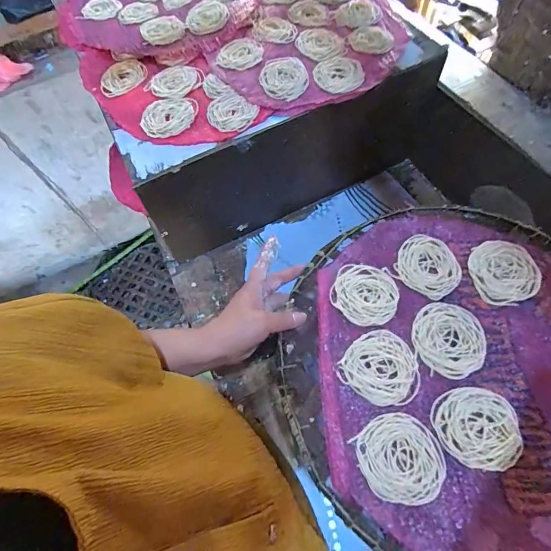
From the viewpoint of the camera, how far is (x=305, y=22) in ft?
2.013

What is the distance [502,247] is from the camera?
1.479ft

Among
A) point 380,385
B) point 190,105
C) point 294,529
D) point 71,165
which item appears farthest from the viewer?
point 71,165

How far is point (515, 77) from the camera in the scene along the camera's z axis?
2.366 feet

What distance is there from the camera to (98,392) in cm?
25.5

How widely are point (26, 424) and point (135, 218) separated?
141.5cm

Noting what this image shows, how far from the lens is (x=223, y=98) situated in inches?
21.17

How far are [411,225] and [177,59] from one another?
0.452 metres

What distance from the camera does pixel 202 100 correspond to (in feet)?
1.780

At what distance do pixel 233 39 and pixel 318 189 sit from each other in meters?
0.293

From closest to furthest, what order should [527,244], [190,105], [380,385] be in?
[380,385] < [527,244] < [190,105]

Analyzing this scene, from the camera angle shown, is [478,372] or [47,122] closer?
[478,372]

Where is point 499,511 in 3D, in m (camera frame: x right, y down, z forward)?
(0.193, 0.202, 0.352)

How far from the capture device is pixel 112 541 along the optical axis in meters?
0.194

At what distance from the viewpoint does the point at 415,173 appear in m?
0.767

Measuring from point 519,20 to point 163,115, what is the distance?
665 mm

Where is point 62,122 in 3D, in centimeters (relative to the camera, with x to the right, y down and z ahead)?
(-61.5, -44.6, 102.0)

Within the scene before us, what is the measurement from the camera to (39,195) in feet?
4.004

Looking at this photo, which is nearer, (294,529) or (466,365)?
(294,529)

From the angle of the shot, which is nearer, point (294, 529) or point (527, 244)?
point (294, 529)

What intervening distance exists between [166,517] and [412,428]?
247mm

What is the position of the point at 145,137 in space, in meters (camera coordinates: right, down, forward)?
(-0.192, -0.205, 0.524)

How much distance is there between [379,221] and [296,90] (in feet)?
0.784
